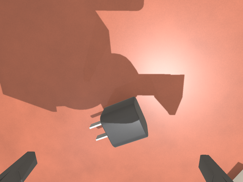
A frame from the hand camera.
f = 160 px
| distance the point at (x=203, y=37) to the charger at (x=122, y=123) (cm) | 9.2 |
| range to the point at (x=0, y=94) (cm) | 15.5 |
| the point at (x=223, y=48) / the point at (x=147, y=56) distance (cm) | 5.9 |
